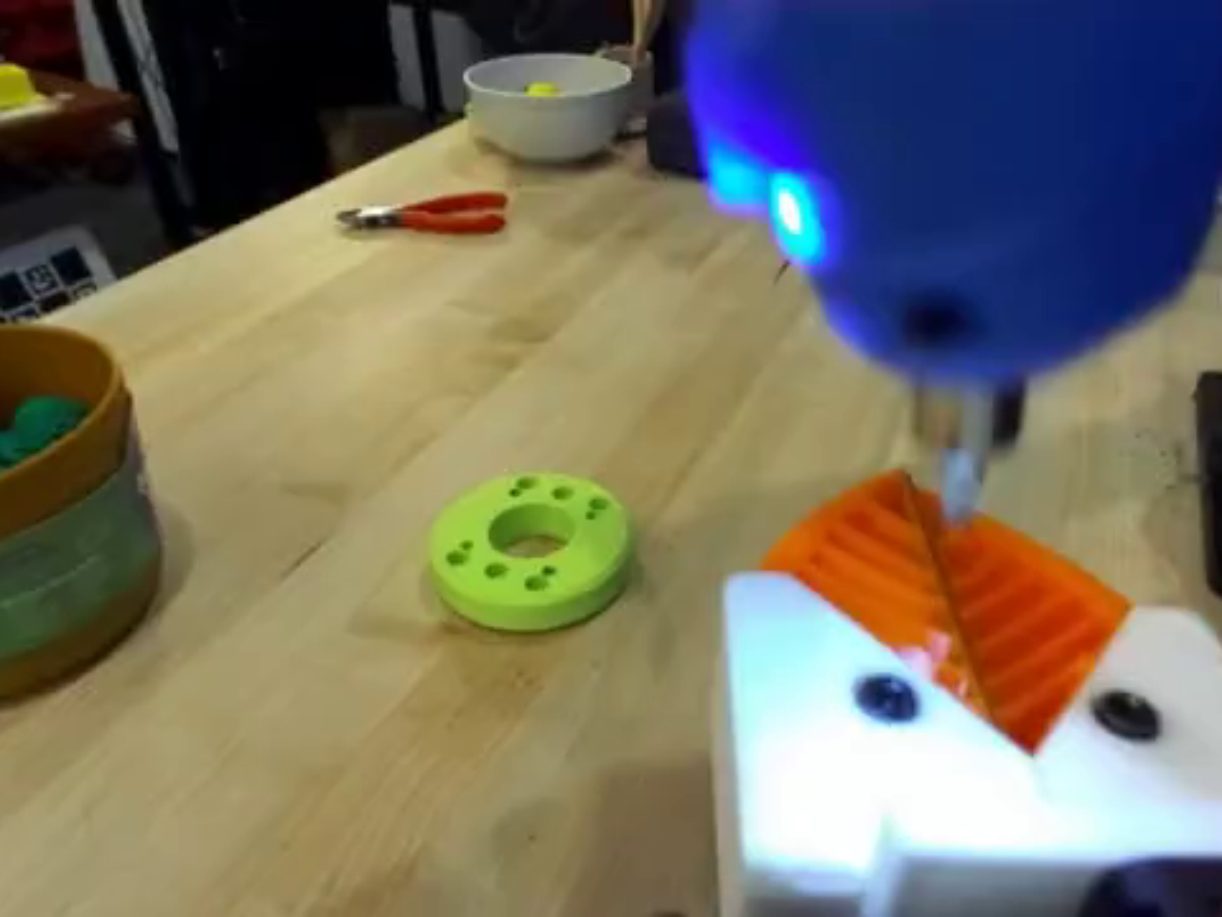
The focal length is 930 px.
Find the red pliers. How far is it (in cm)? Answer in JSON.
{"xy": [421, 217], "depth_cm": 72.9}
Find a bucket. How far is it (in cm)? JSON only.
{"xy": [26, 576], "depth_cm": 32.7}
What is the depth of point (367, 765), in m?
0.333
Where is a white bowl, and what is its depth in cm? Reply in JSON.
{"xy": [548, 105], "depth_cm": 78.5}
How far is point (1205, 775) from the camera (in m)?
0.103
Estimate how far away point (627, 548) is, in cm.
40.5
